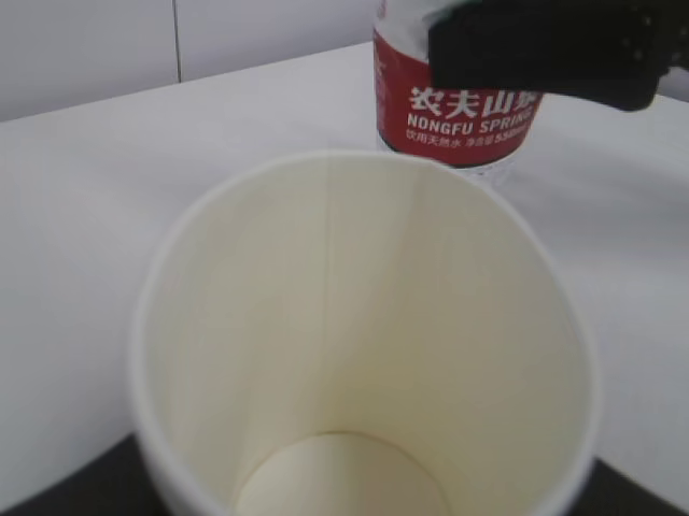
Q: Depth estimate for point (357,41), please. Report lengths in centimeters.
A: 59.5 cm
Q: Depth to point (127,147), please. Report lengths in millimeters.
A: 319 mm
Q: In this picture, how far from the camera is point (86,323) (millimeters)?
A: 198 mm
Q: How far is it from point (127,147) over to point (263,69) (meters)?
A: 0.190 m
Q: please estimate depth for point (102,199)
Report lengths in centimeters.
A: 26.9 cm
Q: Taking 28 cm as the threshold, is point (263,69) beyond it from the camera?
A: Yep
